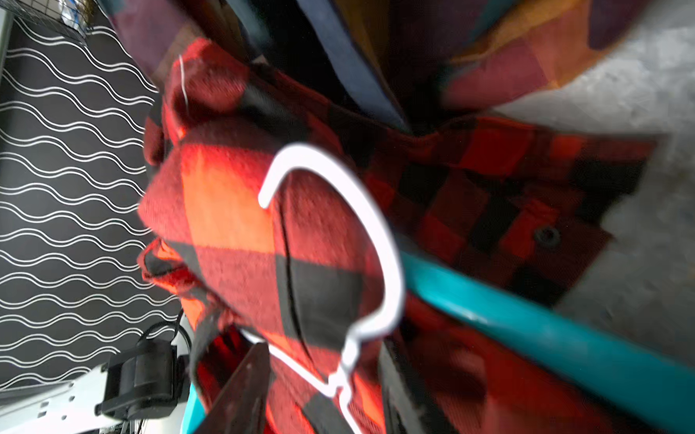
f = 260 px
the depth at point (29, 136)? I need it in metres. 0.40
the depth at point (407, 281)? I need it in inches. 4
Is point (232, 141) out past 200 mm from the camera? nope
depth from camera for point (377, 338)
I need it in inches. 4
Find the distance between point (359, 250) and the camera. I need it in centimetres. 10
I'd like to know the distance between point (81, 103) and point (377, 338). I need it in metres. 0.64
